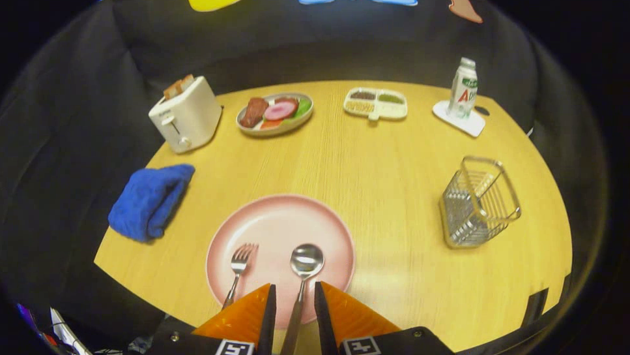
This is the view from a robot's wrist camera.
Tell me how far into the scene the pink plate at pixel 289,226 sits, measured from the camera. Give it in centimetres. Round it.
Answer: About 29 cm.
Camera-to-divided tray at pixel 375,102 range? Give it in centimetres. Round it.
Answer: I'd say 50 cm.
How much depth separates the fork at pixel 239,269 from the toaster at pixel 186,114? Give it in centimetres. Round it.
Answer: Roughly 15 cm.
Give the depth of pixel 324,320 relative to the camera. Give it in centimetres. Round it.
Answer: Looks like 8 cm.
